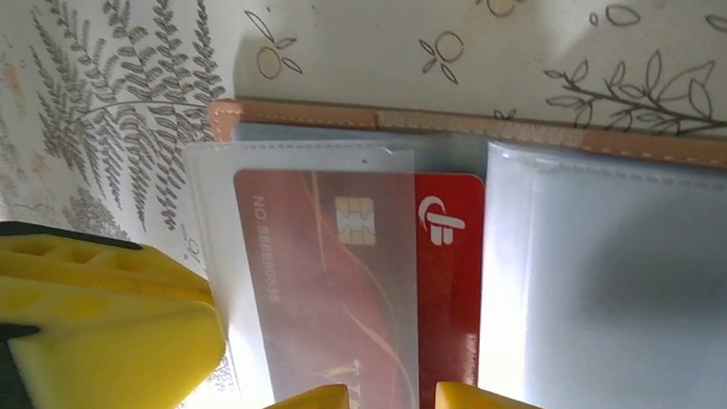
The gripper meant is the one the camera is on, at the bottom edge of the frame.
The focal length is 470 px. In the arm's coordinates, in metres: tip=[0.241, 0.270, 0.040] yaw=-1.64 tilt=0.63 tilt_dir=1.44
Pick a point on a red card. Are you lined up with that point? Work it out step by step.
Red card: at (449, 198)
Spot straight below the gripper: (444, 352)
Offset right in the image ~ -0.001 m
Offset up in the image ~ 0.037 m
Image right, in the arm's axes = (cos(yaw), sin(yaw)) = (cos(-1.64), sin(-1.64)) = (-0.069, -0.998)
Image up, in the arm's axes = (-sin(yaw), cos(yaw)) = (0.998, -0.069)
Move = offset right * image right + offset up * image up = -0.001 * (-0.069, -0.998) + 0.037 * (0.998, -0.069) = (0.037, -0.002) m
Target = tip + move = (0.241, 0.270) + (0.037, -0.002) = (0.278, 0.268) m
Distance to move = sqrt(0.037**2 + (-0.002)**2) = 0.037 m
Lined up (within 0.02 m)? 0.037 >= 0.02, so no
